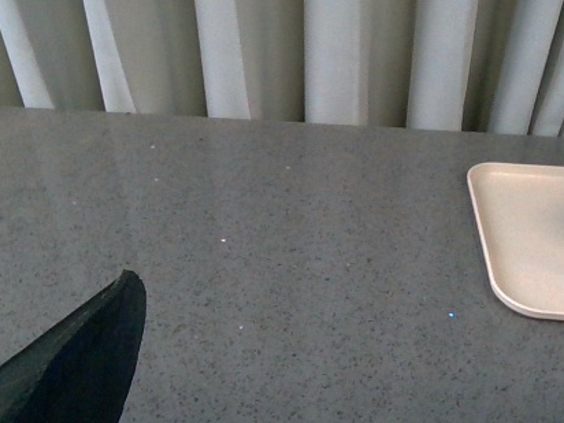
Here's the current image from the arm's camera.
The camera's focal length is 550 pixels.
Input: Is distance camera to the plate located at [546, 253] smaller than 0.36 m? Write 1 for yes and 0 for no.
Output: 0
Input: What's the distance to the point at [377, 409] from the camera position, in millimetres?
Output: 354
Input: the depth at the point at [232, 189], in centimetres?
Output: 57.6
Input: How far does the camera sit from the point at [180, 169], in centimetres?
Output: 61.5
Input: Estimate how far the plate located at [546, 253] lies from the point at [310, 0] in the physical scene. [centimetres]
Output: 36.9
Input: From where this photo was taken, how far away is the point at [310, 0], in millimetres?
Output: 607
